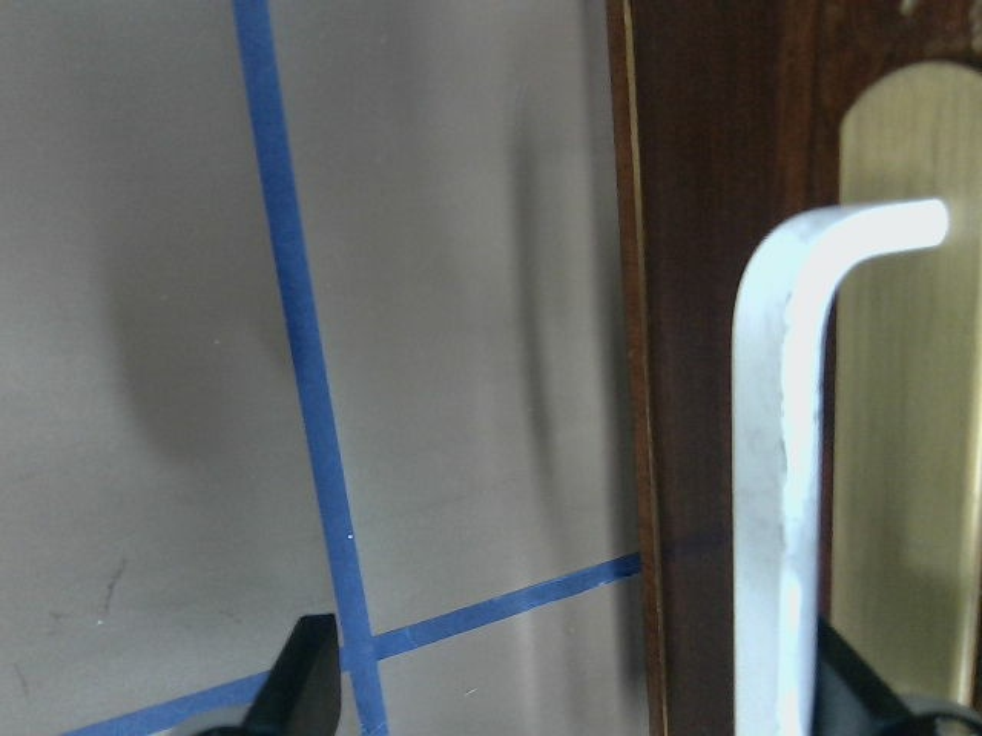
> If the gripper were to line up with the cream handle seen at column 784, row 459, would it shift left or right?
That's right.
